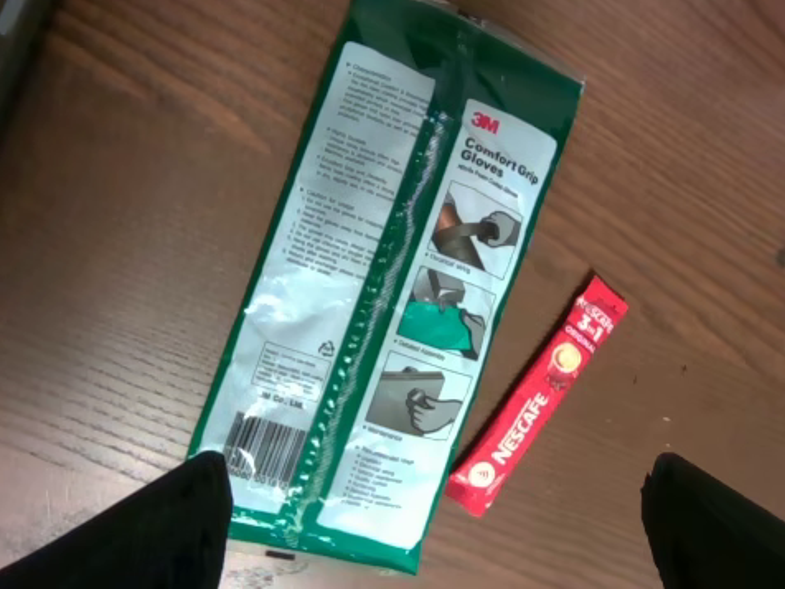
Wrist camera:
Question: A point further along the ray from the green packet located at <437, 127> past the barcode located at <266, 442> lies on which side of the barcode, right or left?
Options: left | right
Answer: left

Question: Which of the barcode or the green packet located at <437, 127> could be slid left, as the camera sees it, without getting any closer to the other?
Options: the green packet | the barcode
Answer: the barcode

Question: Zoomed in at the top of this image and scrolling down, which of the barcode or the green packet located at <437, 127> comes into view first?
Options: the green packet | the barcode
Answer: the green packet

